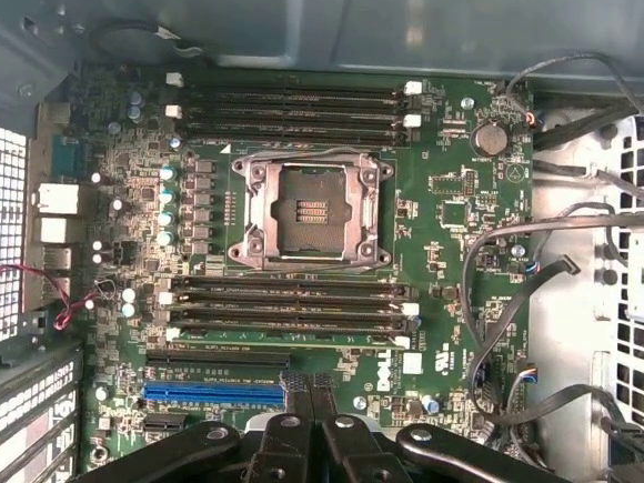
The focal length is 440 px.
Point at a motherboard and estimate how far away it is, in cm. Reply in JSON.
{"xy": [284, 222], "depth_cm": 27.9}
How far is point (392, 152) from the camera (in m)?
0.283
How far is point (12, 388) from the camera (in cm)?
20.6
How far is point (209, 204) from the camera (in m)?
0.278
